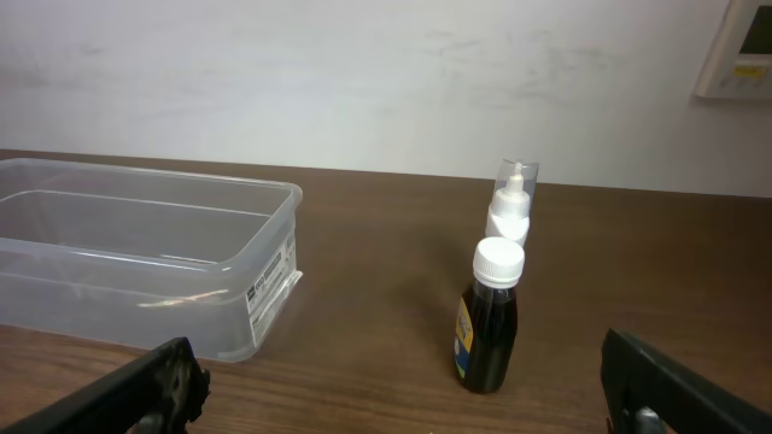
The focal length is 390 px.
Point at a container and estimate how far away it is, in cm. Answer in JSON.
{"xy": [134, 273], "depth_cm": 25.8}
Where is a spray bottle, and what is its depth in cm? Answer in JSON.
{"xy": [512, 198], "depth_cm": 29.9}
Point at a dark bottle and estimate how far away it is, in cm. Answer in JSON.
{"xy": [490, 316], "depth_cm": 24.9}
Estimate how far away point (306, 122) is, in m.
0.62
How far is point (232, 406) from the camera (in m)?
0.27
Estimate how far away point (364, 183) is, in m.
0.60
